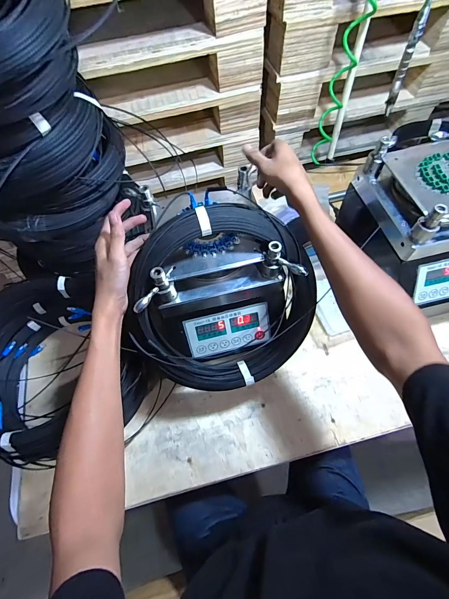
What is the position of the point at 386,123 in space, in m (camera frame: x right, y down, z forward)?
(0.576, -0.626, 1.043)

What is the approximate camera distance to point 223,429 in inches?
23.44

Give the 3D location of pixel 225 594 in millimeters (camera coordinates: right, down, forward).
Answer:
(1, 287, 286)

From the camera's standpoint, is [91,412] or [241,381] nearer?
[91,412]

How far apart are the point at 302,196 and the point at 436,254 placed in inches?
15.93

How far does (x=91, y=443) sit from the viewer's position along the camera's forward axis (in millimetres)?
345

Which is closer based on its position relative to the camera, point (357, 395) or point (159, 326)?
point (159, 326)

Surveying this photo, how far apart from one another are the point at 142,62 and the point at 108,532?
885 mm

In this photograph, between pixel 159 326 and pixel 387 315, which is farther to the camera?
pixel 159 326

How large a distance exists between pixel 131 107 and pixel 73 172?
0.340 metres

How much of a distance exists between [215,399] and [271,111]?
0.835 metres

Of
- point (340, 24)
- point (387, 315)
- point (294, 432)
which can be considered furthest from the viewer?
point (340, 24)

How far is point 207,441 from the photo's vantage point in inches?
23.07

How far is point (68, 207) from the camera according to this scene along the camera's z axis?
1.971ft

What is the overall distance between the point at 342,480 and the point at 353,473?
59 mm

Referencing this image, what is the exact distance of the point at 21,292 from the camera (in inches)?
24.06

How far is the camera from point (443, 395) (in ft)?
0.888

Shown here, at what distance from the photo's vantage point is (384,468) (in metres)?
0.651

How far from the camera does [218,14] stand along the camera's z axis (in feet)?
2.132

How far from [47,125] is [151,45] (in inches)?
14.24

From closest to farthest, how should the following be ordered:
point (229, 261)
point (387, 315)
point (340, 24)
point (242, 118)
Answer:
point (387, 315), point (229, 261), point (340, 24), point (242, 118)

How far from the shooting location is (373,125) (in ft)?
3.546

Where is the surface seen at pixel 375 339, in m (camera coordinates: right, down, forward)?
(0.183, 0.049, 0.356)
